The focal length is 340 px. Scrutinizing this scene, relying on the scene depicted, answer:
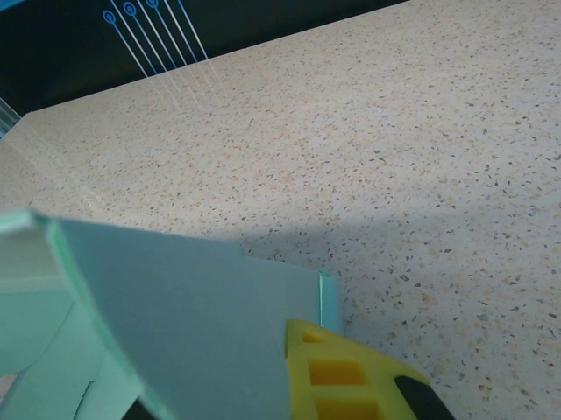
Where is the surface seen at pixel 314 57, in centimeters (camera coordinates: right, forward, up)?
(3.6, 38.1, 17.4)

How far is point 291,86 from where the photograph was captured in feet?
1.170

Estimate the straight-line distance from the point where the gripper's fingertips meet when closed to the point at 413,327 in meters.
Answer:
0.100

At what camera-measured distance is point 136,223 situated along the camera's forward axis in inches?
11.64

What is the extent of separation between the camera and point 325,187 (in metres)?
0.247

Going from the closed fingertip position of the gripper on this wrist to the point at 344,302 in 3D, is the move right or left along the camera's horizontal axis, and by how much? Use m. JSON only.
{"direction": "right", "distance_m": 0.033}

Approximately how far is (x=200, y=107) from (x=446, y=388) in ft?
1.180

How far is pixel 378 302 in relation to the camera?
0.181 meters

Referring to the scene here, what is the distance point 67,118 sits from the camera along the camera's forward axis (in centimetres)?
52.3

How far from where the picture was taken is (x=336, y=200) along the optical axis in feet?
0.775

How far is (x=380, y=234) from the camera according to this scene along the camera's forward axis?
0.207 m

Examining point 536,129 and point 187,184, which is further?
point 187,184

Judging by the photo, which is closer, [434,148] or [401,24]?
[434,148]

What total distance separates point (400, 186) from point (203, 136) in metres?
0.211

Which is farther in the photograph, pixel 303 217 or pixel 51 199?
pixel 51 199

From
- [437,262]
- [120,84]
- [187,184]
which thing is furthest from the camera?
[120,84]

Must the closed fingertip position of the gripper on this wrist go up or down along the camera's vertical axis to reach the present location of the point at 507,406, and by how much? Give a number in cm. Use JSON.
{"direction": "down", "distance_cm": 4.3}

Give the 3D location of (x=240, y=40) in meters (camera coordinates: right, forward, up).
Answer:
(-0.058, 0.483, 0.245)

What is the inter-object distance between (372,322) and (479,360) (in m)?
0.049

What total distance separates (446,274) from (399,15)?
0.327 m

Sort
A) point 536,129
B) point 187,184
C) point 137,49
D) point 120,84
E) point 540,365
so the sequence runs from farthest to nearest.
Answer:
1. point 120,84
2. point 137,49
3. point 187,184
4. point 536,129
5. point 540,365

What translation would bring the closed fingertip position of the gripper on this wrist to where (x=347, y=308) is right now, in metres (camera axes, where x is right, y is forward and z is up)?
(0.034, 0.092, -0.017)

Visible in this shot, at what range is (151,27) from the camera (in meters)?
0.482

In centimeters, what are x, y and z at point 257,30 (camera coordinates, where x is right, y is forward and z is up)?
(-3.4, 46.9, 25.3)

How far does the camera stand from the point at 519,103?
237mm

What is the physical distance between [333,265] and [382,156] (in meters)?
0.095

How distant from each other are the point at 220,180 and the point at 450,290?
196 mm
